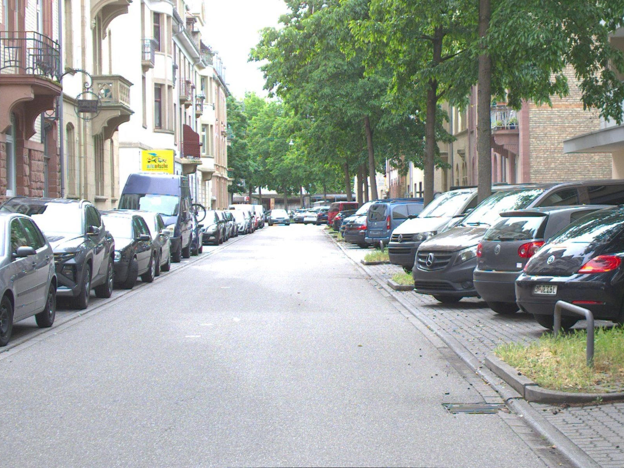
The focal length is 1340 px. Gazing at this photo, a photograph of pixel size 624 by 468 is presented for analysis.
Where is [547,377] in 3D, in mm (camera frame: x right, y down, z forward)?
(1932, 1173, 10951)

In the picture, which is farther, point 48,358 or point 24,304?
point 24,304

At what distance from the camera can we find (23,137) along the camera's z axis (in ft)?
105

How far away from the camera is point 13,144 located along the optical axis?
29.8 m

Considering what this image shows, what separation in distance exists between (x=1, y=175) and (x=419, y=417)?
2028 cm

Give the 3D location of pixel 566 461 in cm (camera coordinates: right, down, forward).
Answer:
(158, 141, 829)

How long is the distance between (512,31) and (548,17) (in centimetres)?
70

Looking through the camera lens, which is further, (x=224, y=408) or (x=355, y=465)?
(x=224, y=408)

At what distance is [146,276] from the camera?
992 inches

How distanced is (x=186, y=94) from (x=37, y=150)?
4008cm

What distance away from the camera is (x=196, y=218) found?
3980 centimetres

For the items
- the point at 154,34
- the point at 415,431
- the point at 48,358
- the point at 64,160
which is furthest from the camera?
the point at 154,34

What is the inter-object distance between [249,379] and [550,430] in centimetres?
331

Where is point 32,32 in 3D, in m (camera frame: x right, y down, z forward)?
(-6.58, -4.73, 31.60)

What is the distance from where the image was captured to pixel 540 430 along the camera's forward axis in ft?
31.1

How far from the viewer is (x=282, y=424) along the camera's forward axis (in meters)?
9.53

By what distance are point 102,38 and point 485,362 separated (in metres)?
30.5

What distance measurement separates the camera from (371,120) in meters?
73.3

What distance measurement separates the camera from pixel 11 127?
1165 inches

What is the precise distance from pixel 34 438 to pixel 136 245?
16.8 m

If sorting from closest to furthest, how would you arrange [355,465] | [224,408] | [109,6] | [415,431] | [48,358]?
[355,465], [415,431], [224,408], [48,358], [109,6]

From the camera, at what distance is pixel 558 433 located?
30.1 ft
